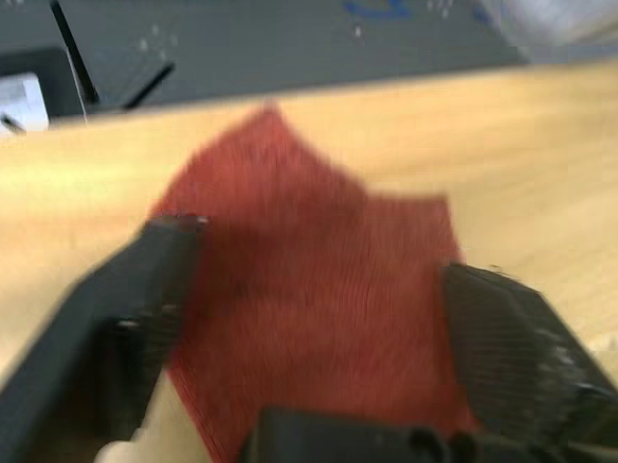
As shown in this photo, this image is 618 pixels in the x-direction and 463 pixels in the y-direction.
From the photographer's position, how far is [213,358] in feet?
0.301

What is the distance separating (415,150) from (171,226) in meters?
0.086

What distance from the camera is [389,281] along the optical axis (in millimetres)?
110

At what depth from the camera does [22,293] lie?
0.102 meters

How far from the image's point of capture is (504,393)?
78 millimetres

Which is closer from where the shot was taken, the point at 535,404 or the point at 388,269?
the point at 535,404

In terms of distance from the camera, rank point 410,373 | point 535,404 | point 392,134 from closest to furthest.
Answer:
point 535,404, point 410,373, point 392,134

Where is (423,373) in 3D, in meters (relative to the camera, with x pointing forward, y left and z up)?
(0.099, -0.027, -0.034)

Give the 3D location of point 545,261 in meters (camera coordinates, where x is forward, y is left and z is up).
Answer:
(0.133, -0.075, -0.010)

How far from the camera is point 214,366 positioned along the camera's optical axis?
3.59 inches

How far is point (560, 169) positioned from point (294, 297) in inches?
4.39

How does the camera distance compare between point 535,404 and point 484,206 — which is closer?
point 535,404

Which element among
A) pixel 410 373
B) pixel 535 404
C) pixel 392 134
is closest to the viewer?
pixel 535 404

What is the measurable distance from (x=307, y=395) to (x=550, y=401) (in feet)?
0.158

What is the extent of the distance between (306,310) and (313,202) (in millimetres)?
30

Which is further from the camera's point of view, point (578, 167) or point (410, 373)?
point (578, 167)

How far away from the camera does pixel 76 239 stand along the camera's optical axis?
0.353ft

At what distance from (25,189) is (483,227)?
0.440 feet

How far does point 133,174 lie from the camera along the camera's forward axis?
0.113 metres

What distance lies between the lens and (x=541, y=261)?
133mm

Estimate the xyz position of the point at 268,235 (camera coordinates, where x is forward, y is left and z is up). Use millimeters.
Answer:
(107, 11, -1)

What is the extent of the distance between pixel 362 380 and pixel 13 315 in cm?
8.7

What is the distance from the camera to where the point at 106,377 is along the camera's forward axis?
63mm
